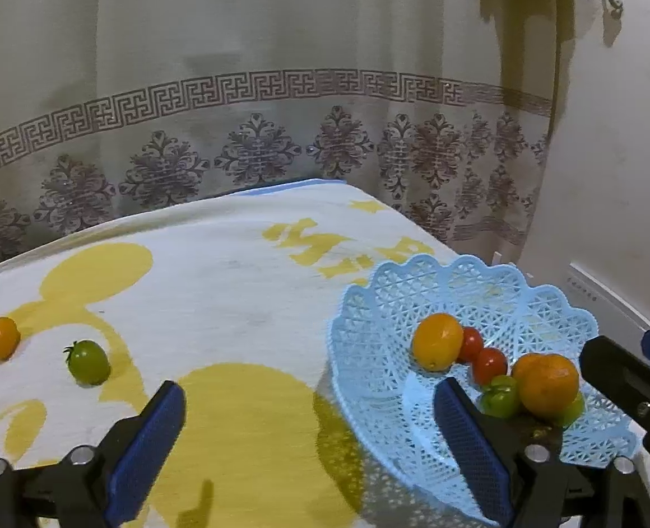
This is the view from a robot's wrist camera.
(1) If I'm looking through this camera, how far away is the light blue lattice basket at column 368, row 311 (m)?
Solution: Looking through the camera, the light blue lattice basket at column 368, row 311 is about 0.233 m away.
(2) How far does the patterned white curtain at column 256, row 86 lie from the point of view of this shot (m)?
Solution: The patterned white curtain at column 256, row 86 sits 0.485 m from the camera.
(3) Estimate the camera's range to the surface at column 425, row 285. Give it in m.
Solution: The camera is separated from the surface at column 425, row 285 by 0.267 m.
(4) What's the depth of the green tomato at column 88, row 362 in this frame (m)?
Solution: The green tomato at column 88, row 362 is at a depth of 0.209 m.
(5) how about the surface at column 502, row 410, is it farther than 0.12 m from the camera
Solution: yes
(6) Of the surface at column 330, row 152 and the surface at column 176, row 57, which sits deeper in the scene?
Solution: Out of the surface at column 330, row 152 and the surface at column 176, row 57, the one further from the camera is the surface at column 330, row 152.
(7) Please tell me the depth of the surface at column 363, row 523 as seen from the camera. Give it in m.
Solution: The estimated depth of the surface at column 363, row 523 from the camera is 0.150 m.
